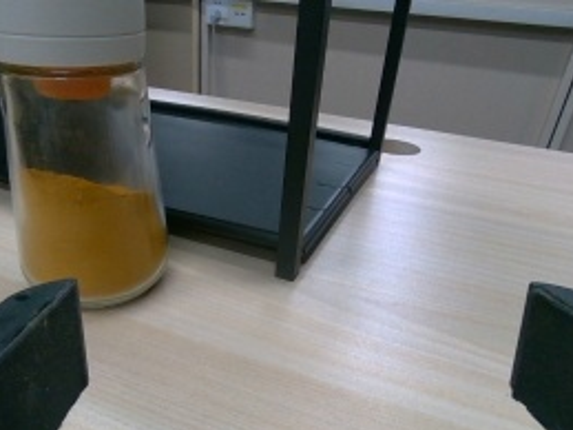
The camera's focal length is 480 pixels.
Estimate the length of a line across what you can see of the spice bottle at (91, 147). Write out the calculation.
Actual size: about 6.5 cm
Edges: (10, 156), (151, 141)
Size in the image = sqrt((151 - 10)^2 + (156 - 141)^2) = 142 px
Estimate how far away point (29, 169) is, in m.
0.218
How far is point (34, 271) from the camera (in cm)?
24.4
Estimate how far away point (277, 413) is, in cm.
19.5
